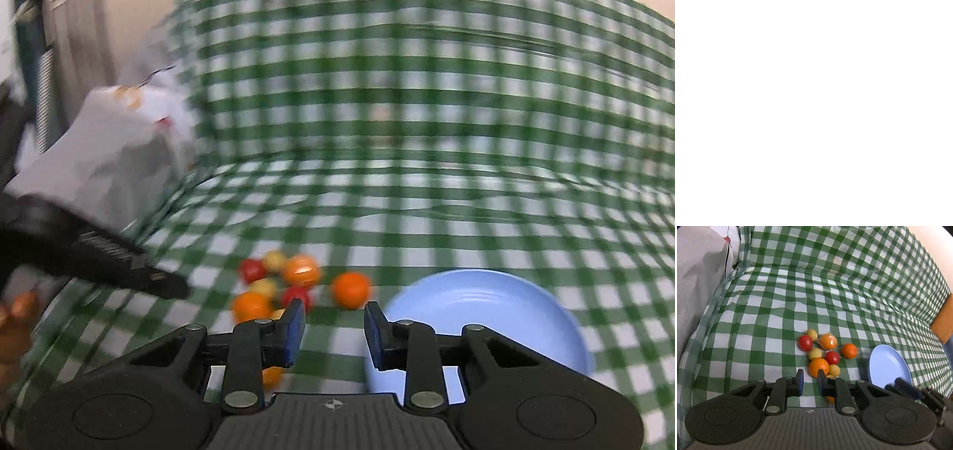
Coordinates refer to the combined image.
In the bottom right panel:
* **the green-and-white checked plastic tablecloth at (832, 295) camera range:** 41 centimetres
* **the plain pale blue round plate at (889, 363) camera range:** 33 centimetres
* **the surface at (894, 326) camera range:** 46 centimetres
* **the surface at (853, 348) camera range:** 29 centimetres
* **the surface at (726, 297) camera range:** 26 centimetres
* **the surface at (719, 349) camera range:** 20 centimetres
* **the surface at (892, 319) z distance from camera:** 49 centimetres
